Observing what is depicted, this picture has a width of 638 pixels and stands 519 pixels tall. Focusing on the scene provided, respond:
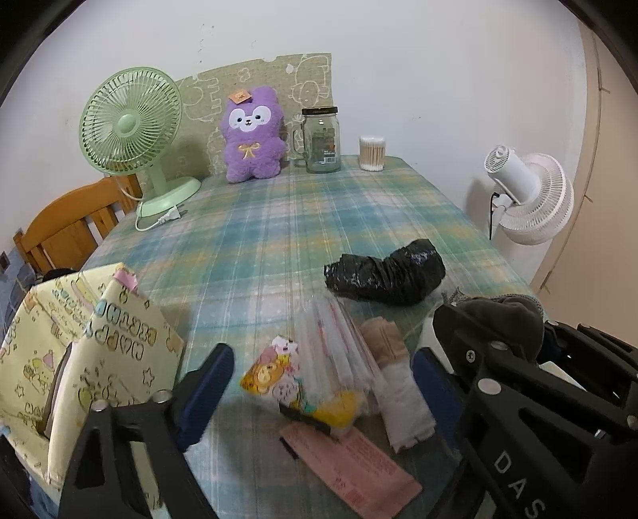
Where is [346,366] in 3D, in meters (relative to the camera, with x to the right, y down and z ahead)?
(0.014, 0.048, 0.129)

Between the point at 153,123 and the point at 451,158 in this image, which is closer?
the point at 153,123

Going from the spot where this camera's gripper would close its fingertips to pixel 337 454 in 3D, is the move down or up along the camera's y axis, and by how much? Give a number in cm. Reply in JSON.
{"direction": "down", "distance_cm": 6.9}

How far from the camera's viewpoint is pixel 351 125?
1.661 ft

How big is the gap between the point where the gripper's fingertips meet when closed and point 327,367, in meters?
0.015

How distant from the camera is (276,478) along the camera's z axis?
0.376ft

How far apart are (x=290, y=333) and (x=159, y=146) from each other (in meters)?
0.424

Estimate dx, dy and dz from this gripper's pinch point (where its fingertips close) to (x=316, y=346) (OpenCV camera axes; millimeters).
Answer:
(-3, 6, 15)

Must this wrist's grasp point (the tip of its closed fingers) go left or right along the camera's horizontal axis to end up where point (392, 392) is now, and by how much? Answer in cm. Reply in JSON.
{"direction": "right", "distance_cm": 4.4}

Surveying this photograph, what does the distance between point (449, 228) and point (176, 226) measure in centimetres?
42.5

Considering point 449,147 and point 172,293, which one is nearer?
point 172,293

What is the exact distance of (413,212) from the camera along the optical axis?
1.096 ft

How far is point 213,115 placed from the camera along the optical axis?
1.461 ft

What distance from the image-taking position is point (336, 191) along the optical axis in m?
0.397

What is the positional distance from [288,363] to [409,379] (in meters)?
0.078

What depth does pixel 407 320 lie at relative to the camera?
0.655 feet

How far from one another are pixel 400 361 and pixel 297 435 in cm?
8.2

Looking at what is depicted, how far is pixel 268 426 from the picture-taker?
142mm

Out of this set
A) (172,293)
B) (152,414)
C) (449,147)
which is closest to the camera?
(152,414)

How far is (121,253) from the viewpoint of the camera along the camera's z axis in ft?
1.051

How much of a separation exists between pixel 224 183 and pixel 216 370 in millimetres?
494

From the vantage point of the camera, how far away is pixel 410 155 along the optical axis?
56.6 cm

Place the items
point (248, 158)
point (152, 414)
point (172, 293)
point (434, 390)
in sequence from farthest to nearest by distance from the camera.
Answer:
point (248, 158)
point (172, 293)
point (434, 390)
point (152, 414)

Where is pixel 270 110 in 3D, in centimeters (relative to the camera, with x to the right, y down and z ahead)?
(-10.7, -35.0, 41.4)

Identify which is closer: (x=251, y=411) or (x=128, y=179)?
(x=251, y=411)

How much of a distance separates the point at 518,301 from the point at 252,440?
0.564 feet

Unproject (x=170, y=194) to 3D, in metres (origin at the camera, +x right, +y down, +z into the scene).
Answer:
(-0.329, -0.185, 0.437)
